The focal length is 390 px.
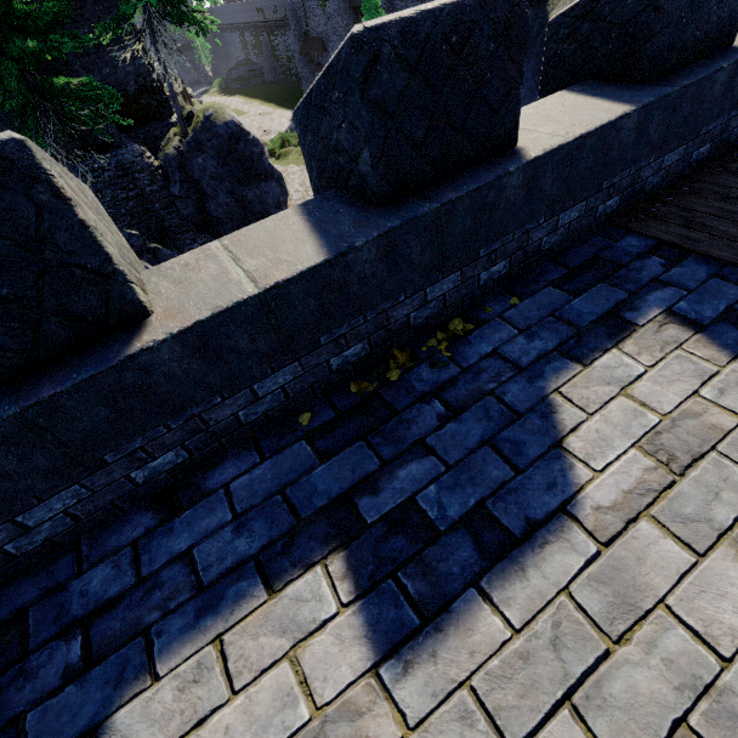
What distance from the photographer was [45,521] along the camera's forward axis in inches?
93.6

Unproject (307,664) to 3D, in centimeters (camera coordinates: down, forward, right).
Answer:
(144, 190, -30)

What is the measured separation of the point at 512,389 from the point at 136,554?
2.71 m

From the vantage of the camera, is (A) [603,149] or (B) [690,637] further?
(A) [603,149]

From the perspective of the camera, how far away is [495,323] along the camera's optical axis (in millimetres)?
3248

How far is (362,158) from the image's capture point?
260 cm

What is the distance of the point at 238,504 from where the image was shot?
2.54 meters

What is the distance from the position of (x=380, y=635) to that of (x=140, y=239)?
66.1 feet

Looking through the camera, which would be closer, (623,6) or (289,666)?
(289,666)

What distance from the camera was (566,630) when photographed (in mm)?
1801

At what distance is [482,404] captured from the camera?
2.73 meters

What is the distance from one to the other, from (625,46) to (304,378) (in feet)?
13.8

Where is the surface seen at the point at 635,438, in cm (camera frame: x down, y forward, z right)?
(43, 236, 163)

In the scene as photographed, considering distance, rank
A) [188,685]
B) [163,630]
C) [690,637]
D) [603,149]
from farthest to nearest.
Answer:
[603,149], [163,630], [188,685], [690,637]

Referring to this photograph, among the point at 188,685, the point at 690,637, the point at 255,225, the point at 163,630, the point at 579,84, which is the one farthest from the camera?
the point at 579,84

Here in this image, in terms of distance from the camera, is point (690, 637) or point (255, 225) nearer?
point (690, 637)

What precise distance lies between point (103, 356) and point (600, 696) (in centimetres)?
285

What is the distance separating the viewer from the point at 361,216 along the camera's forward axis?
8.92 feet

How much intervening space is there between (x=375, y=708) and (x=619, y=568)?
1.34 m

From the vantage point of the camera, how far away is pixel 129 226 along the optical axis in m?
19.2

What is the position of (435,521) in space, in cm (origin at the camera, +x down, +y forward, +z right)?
(88, 225, 38)

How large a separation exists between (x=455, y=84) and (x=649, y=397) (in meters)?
2.41

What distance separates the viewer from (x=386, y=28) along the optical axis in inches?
83.4
